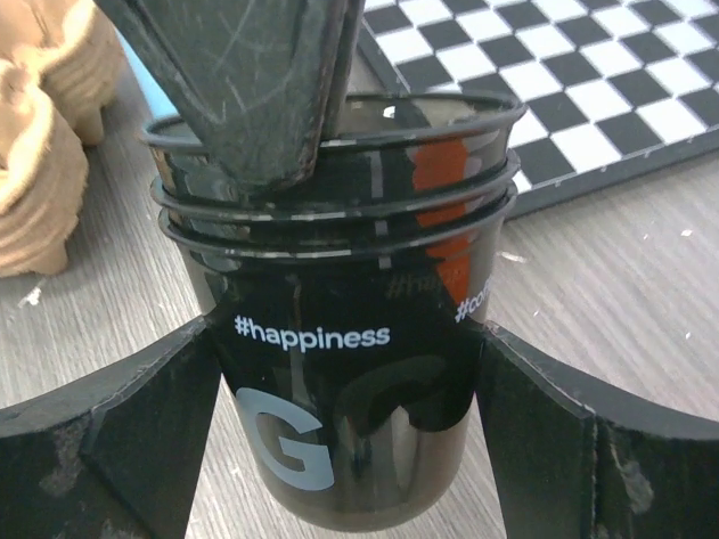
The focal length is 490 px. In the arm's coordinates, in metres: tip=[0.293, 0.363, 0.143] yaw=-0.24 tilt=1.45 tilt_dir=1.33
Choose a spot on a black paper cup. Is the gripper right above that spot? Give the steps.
Black paper cup: pixel (345, 323)
Going straight down, the gripper lands at: (345, 331)
Gap right in the image ≈ 0.000 m
Gap up in the image ≈ -0.022 m
Image right, in the arm's axes = (cos(yaw), sin(yaw)) = (cos(-0.24), sin(-0.24)) = (0.971, -0.238)
Image up, in the arm's axes = (-sin(yaw), cos(yaw)) = (0.238, 0.971)
Move = gap right × image right + gap up × image up = 0.000 × (0.971, -0.238) + (-0.022) × (0.238, 0.971) = (-0.005, -0.021) m
New position = tip + move = (0.293, 0.363) + (-0.005, -0.021) = (0.288, 0.342) m
Distance to move = √((-0.005)² + (-0.021)²) = 0.022 m
Lined up (within 0.02 m)? 0.022 ≥ 0.02, so no
